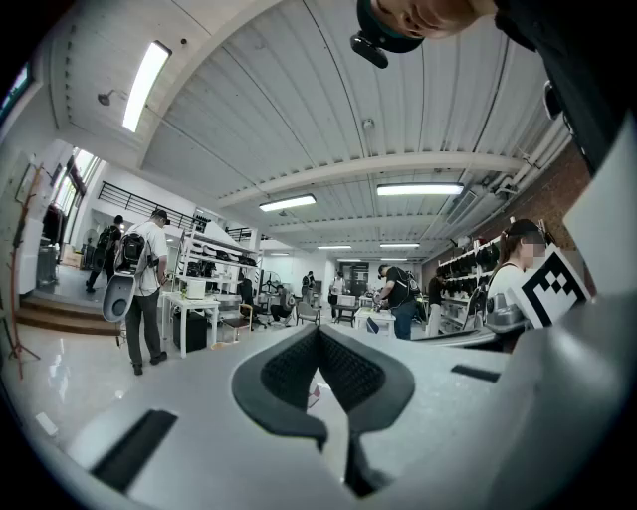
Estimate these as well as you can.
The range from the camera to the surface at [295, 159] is 197.3 cm.
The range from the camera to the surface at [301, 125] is 140.1 cm.
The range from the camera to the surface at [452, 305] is 292.9 cm.
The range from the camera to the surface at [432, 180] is 197.6 cm.
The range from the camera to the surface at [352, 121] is 130.3 cm.
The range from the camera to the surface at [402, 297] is 210.2 cm.
